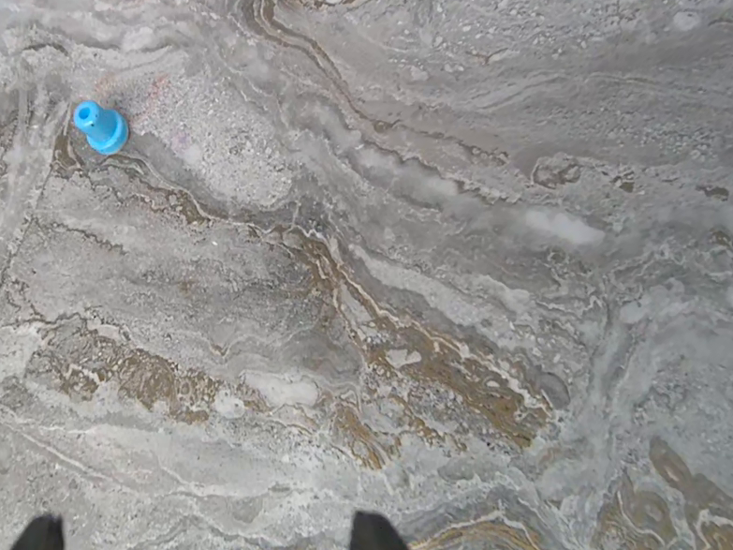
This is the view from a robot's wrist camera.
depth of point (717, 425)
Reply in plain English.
Approximately 0.313 meters.

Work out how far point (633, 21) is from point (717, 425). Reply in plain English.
0.180 meters or so.

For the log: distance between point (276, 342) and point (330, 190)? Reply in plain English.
Around 0.082 meters, point to point.

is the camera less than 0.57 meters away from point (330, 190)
Yes

